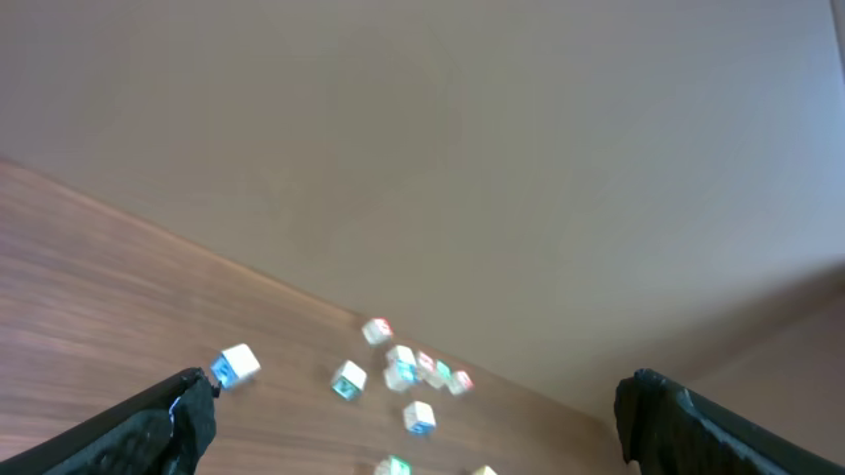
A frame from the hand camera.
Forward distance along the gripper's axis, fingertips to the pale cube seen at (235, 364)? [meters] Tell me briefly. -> I'd say 0.265 m.
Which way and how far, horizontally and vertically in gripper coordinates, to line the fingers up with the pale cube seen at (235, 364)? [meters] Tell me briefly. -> Go 0.193 m to the left and 0.237 m down.
